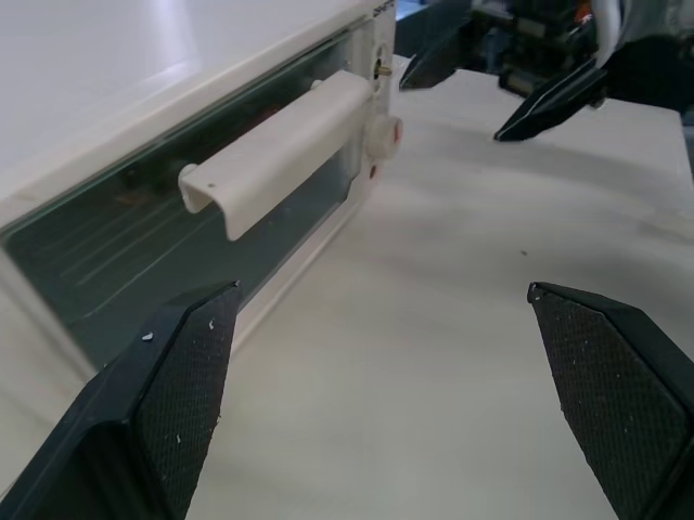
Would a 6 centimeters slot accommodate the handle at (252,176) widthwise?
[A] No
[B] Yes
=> B
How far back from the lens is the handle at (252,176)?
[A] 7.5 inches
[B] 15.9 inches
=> A
